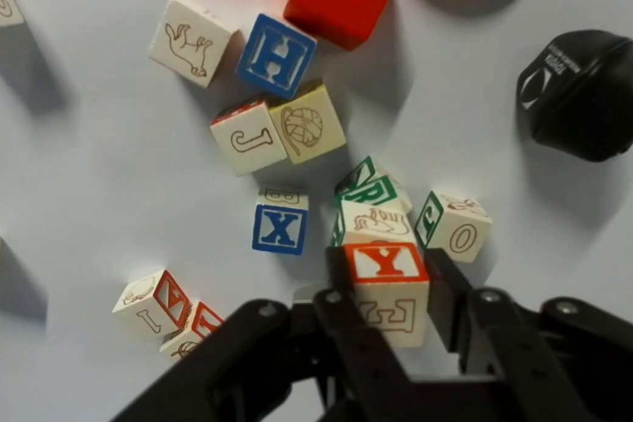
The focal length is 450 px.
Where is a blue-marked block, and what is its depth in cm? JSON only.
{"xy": [274, 62], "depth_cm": 20.8}
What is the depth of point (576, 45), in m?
0.208
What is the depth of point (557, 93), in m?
0.203
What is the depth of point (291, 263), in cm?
29.4
